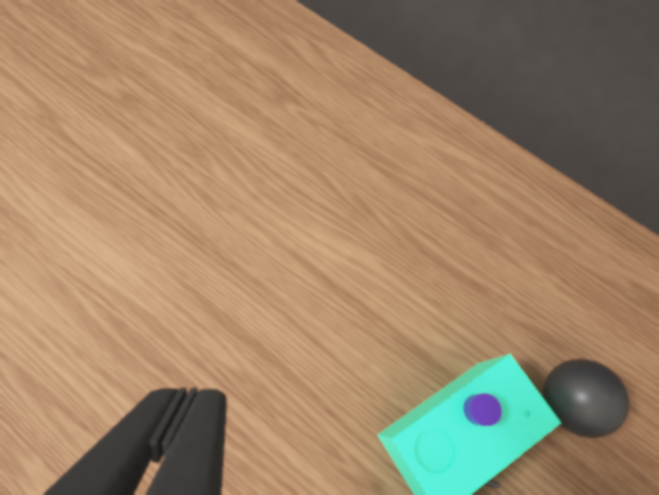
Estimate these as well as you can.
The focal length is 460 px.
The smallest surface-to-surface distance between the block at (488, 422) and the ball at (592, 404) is 2 cm.
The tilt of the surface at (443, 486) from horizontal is 0 deg.
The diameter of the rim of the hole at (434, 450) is 3 cm.
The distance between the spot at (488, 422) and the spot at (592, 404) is 10 cm.
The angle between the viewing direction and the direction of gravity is 20 deg.
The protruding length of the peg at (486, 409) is 2 cm.
